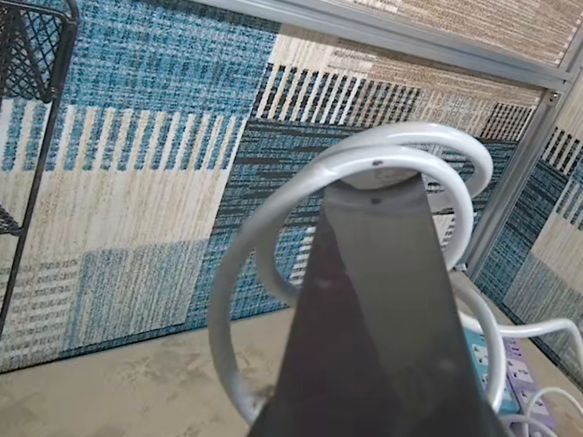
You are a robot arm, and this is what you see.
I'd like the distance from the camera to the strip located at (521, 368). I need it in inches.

29.3 inches.

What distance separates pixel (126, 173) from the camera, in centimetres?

I'd say 49.8 centimetres.

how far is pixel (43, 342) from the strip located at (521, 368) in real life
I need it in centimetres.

Around 58.8 centimetres.

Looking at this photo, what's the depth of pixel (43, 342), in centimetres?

Roughly 55.9 centimetres from the viewpoint.

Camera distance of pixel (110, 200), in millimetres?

I'd estimate 507 millimetres.

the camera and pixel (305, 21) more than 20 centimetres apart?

yes

